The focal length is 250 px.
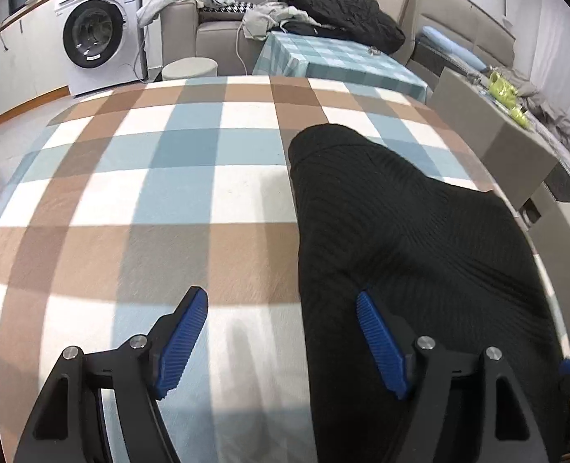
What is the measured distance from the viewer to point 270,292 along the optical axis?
173mm

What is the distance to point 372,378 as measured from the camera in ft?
0.358

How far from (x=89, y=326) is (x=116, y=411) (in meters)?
0.064

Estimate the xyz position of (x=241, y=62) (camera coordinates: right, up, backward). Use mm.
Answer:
(-239, 960, -1207)

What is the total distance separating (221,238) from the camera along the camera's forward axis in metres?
0.192

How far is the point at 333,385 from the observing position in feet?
0.375

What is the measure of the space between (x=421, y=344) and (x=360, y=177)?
0.414 feet

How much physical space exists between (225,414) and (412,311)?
129 mm

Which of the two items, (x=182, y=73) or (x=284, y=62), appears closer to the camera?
(x=284, y=62)

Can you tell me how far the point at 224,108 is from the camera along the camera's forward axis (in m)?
0.297

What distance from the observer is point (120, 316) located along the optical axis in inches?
5.63

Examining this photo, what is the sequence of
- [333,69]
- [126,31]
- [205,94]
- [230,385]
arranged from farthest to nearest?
[126,31] → [333,69] → [205,94] → [230,385]

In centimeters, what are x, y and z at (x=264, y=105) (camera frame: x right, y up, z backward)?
(-2.6, 16.7, -31.2)

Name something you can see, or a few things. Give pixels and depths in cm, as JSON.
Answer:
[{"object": "bench", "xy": [131, 212], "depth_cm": 19.1}]

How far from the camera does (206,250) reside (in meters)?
0.184

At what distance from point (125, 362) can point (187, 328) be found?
33 millimetres

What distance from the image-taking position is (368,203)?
0.160 metres

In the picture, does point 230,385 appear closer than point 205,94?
Yes
